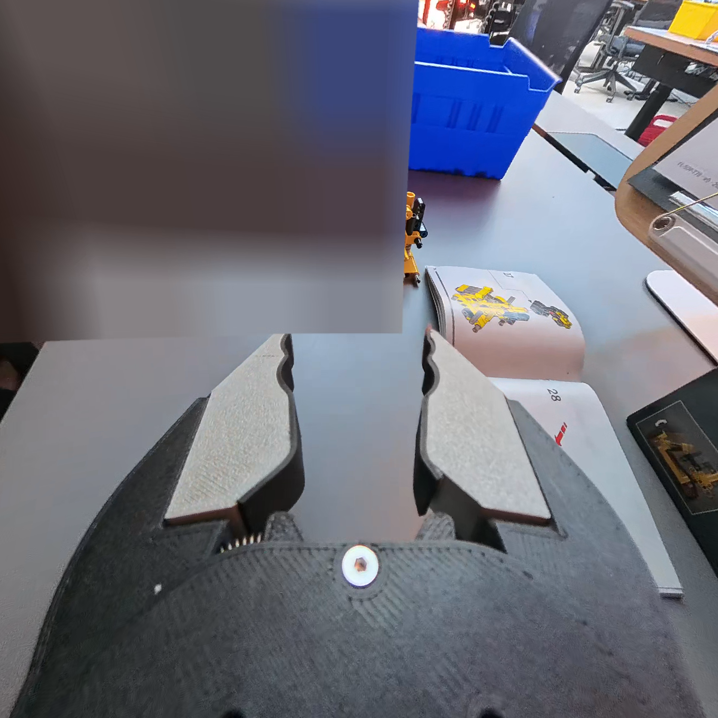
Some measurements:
Give the depth of the spot at (x=524, y=470) relative to the camera. Measure in millimetres.
Answer: 71 mm.
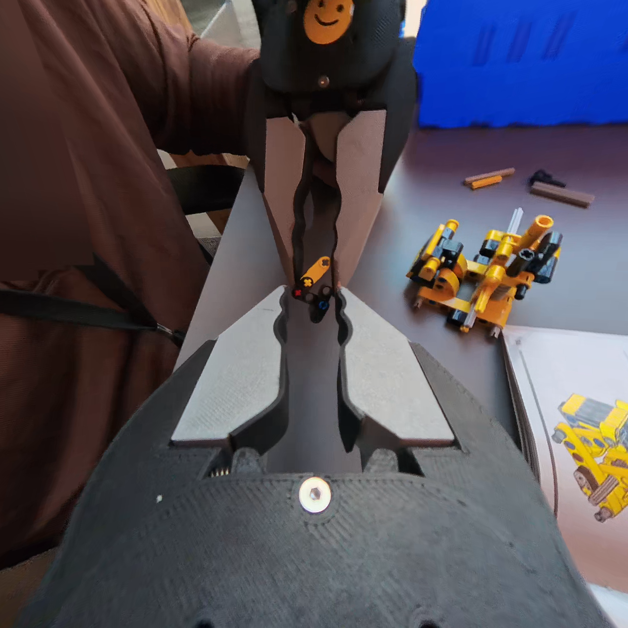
Give the depth of the spot at (x=300, y=77) relative to the camera. Measure in millimetres.
Answer: 141 mm.
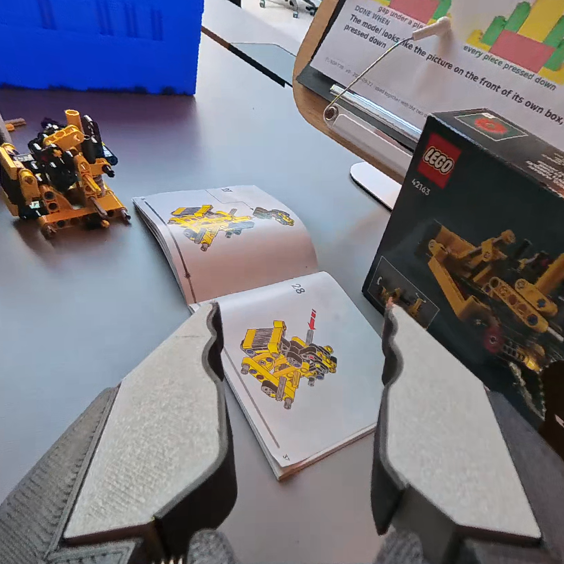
Give the depth of the spot at (x=480, y=53) relative to the camera. Measure in millimetres.
Answer: 267 mm.
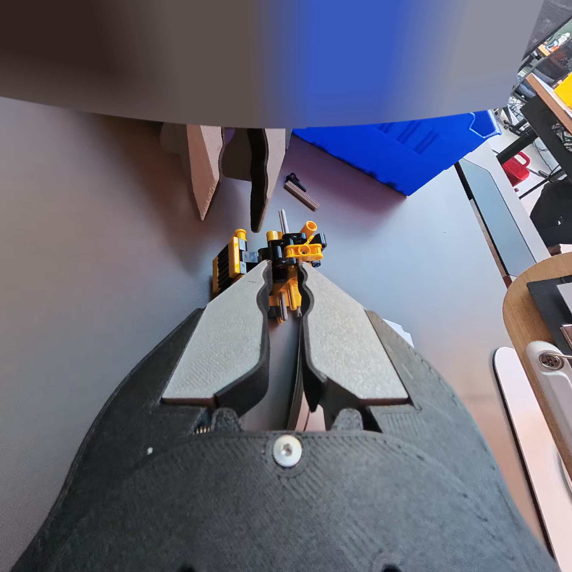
Give the depth of the spot at (x=392, y=442) relative to the camera. Measure in millimetres.
Answer: 51 mm.
